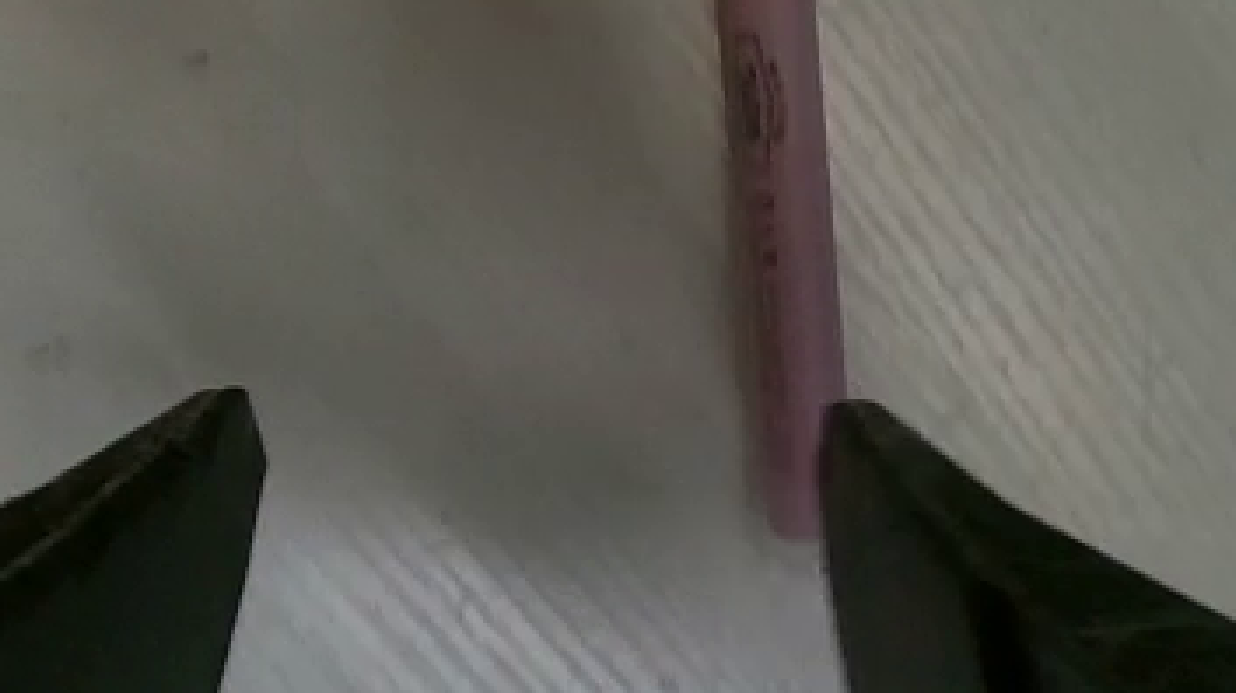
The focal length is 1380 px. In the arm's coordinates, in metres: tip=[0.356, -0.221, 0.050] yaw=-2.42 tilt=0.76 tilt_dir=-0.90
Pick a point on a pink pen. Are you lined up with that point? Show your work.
Pink pen: at (775, 225)
Spot straight below the gripper: (533, 366)
Offset right in the picture ≈ 0.031 m
Offset up in the picture ≈ 0.020 m
Picture right, in the arm's axes = (cos(yaw), sin(yaw)) = (cos(-2.42), sin(-2.42)) = (-0.751, -0.661)
Picture up, in the arm's axes = (-sin(yaw), cos(yaw)) = (0.661, -0.751)
Move = offset right * picture right + offset up * picture up = 0.031 * (-0.751, -0.661) + 0.020 * (0.661, -0.751) = (-0.010, -0.036) m
Target = tip + move = (0.356, -0.221) + (-0.010, -0.036) = (0.346, -0.257) m
Distance to move = sqrt((-0.010)^2 + (-0.036)^2) = 0.037 m
Lined up (within 0.02 m)? 0.037 >= 0.02, so no
